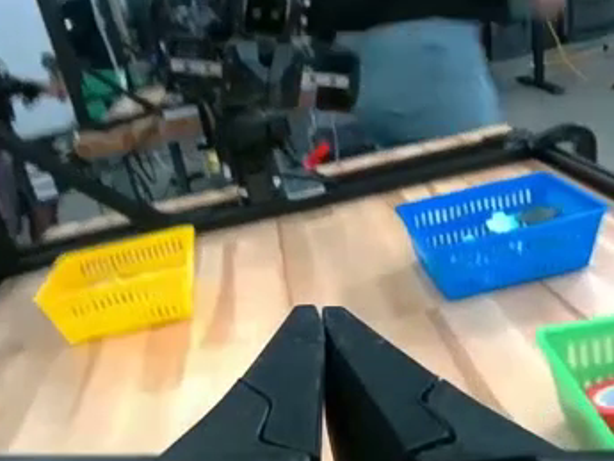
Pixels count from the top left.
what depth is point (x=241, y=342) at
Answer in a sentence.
From the lens, point (x=241, y=342) is about 50.6 centimetres away.
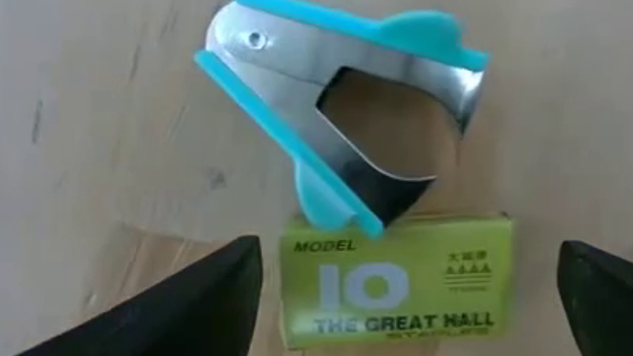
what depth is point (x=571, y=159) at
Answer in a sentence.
From the lens, point (x=571, y=159) is about 12.3 centimetres away.
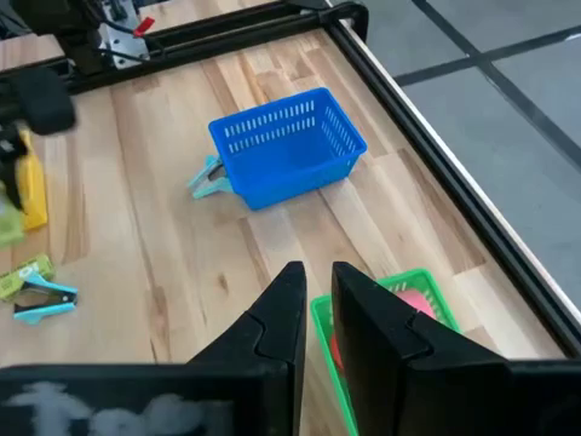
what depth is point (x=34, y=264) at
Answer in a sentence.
From the lens, point (x=34, y=264) is about 41.6 centimetres away.
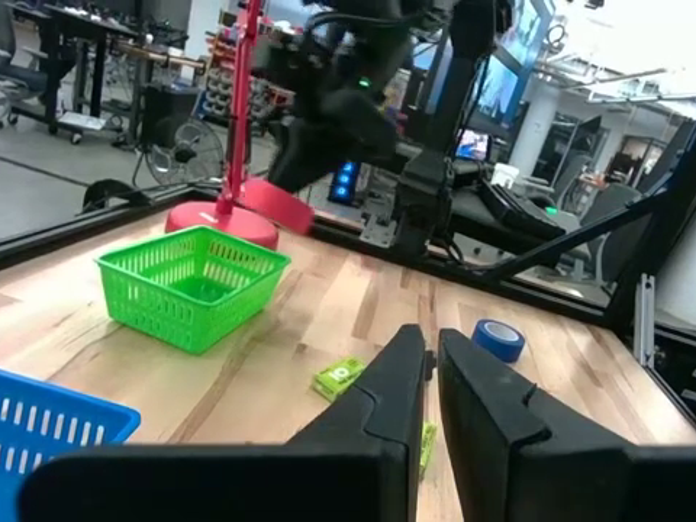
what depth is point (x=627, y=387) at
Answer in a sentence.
From the lens, point (x=627, y=387) is about 58.1 centimetres away.
